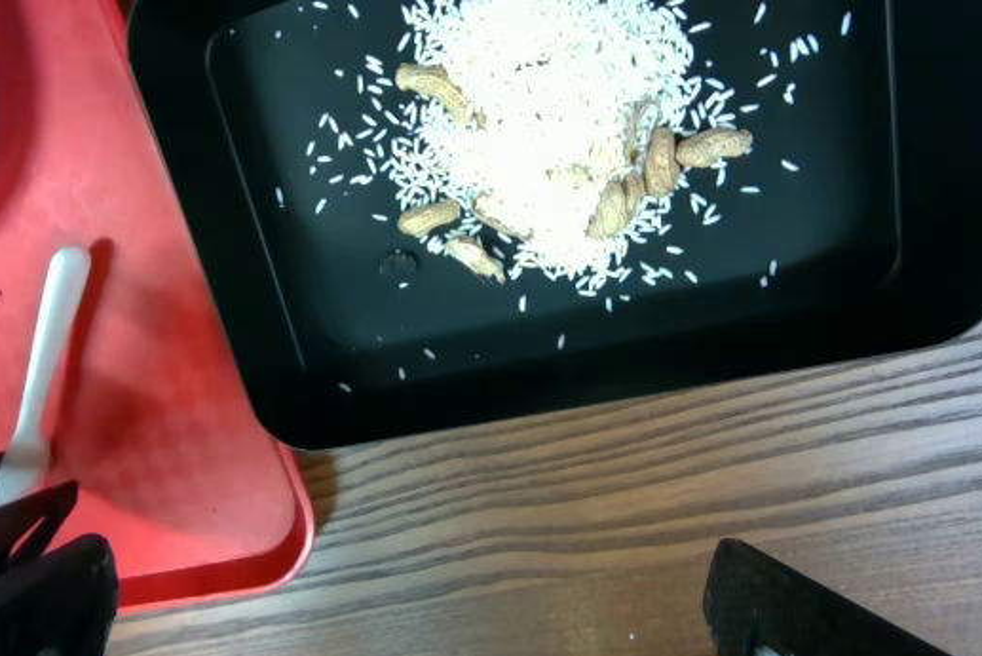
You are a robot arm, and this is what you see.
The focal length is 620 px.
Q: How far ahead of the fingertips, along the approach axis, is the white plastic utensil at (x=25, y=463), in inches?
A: 7.4 in.
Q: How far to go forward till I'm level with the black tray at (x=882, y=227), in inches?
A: 6.1 in.
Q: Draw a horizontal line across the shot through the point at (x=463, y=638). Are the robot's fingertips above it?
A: Yes.
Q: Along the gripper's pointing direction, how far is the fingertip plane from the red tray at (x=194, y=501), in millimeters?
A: 187 mm.
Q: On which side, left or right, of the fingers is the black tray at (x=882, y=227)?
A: Right.
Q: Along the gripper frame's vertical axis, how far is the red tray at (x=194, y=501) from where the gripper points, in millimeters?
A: Down 140 mm.
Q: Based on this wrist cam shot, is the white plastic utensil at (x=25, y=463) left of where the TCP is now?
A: Yes.
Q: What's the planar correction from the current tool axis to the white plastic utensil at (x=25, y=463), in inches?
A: Left 7.9 in / down 4.7 in.
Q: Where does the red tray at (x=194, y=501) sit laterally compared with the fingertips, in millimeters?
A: Left 115 mm.
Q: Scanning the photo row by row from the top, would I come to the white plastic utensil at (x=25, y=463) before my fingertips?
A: Yes.
